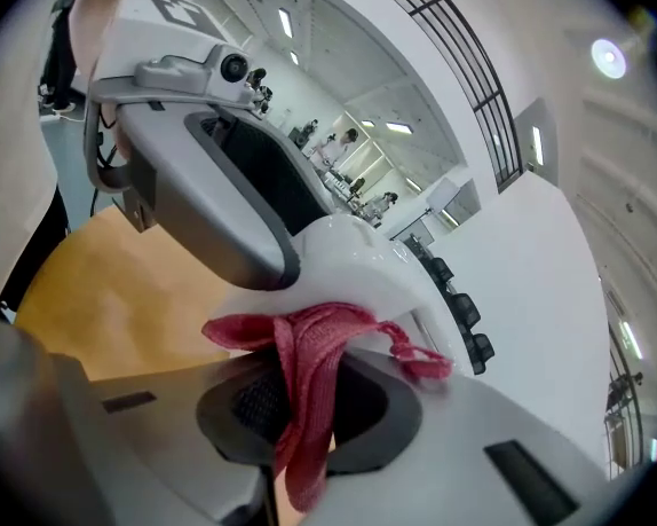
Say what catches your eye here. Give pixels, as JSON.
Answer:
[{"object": "cloth", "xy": [302, 403]}, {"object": "bench", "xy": [121, 301]}]

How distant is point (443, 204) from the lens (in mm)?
1942

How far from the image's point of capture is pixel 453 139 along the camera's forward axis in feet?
6.49

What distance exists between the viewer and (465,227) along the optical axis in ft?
9.19

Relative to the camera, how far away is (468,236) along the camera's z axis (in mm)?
2699

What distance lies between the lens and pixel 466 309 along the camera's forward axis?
4.691 feet

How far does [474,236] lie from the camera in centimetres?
260.9

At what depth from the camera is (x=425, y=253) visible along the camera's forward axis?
231.7 cm

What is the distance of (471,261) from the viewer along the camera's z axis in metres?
2.52
